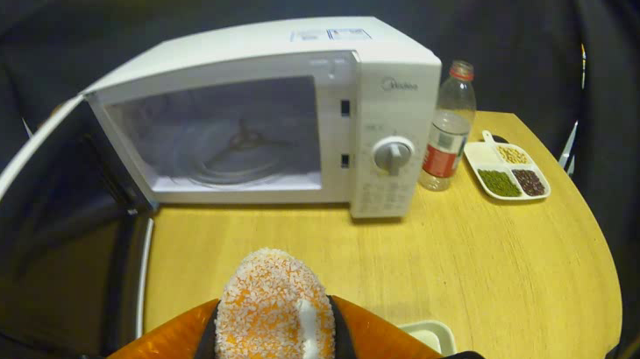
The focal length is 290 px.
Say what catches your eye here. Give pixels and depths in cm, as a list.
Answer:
- plastic bottle (447,129): 34.3 cm
- small white tray (434,335): 24.9 cm
- wooden table (500,278): 29.6 cm
- white microwave (325,68): 24.7 cm
- orange sugar-crusted bun (272,345): 9.1 cm

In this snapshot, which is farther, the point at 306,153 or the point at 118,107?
the point at 306,153

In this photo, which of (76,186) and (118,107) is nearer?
(76,186)

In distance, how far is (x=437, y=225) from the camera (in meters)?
0.372

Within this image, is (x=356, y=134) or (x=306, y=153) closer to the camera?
(x=356, y=134)

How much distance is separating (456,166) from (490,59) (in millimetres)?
422

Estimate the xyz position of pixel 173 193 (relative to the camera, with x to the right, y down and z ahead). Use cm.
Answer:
(-21.7, 2.4, 37.5)

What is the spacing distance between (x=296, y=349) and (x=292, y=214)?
304mm

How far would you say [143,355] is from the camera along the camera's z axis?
6.5 cm

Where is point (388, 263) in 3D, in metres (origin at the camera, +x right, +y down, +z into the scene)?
(0.089, 0.117, 0.330)

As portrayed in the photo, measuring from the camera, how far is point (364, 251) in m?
0.344

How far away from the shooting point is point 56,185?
7.05 inches

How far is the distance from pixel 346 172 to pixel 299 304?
0.253 m

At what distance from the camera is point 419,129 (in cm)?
26.5

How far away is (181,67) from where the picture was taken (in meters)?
0.230

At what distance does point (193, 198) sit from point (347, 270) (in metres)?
0.247

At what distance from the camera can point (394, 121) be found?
0.258m

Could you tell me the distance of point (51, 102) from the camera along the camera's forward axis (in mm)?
505
